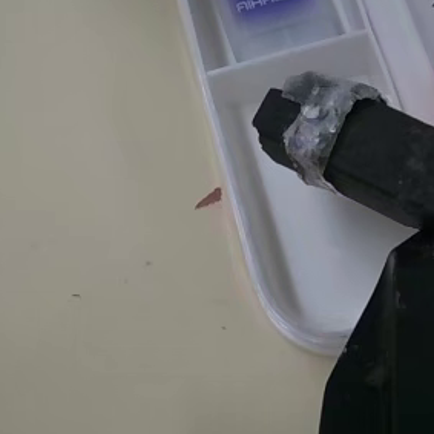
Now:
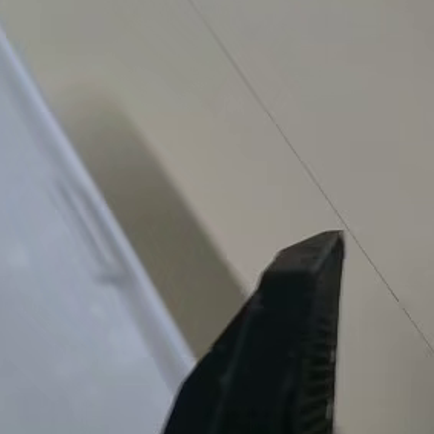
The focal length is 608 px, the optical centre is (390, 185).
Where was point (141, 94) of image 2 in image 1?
out of view
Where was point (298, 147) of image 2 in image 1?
out of view
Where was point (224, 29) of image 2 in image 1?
out of view
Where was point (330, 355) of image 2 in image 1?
on the gripper
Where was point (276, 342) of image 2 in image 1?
on the gripper
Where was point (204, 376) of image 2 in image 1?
on the gripper
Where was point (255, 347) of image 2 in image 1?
on the gripper
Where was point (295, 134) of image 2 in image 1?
out of view
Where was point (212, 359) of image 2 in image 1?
on the gripper
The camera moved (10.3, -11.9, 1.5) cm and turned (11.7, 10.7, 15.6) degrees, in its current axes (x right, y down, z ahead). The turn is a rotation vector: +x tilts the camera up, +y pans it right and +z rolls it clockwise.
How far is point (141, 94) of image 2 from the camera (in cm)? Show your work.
Same point in image 1: out of view, so can't triangulate
Depth by eye ~ 24.4 cm
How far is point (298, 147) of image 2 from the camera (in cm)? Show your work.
Same point in image 1: out of view, so can't triangulate
Depth by eye ~ 23.6 cm
